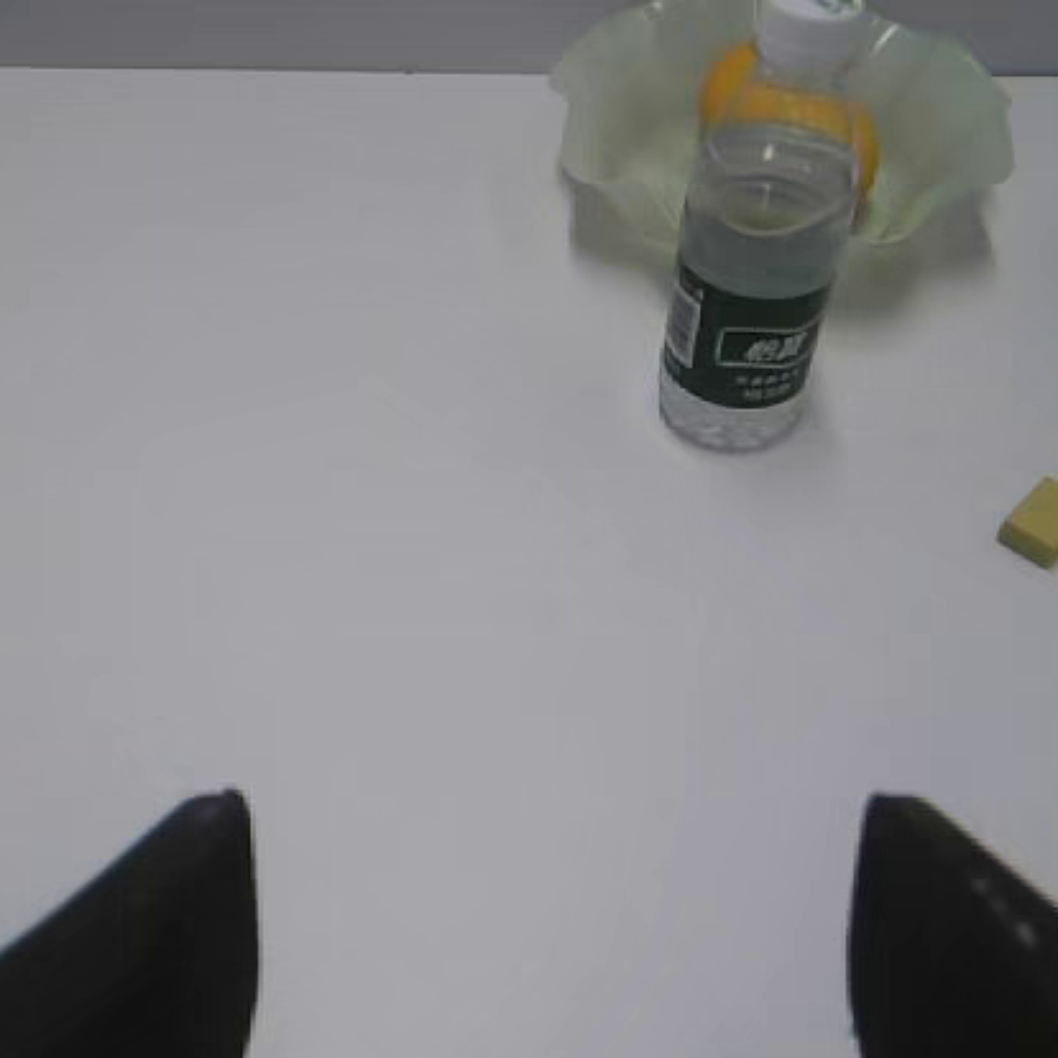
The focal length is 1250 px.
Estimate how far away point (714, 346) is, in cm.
46.5
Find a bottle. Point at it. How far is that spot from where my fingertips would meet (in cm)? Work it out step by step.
Where the fingertips would meet: at (544, 878), depth ≈ 12.0 cm
Bottle: at (773, 190), depth ≈ 42.3 cm
Ahead = object depth - fingertip depth = 42.3 - 12.0 = 30.3 cm
Right of the fingertips ≈ 8.2 cm
Down from the fingertips ≈ -15.1 cm
Total distance = sqrt(ahead^2 + right^2 + down^2) = sqrt(30.3^2 + 8.2^2 + (-15.1)^2) = 34.8 cm
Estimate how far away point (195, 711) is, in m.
0.416
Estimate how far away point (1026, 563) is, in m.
0.466
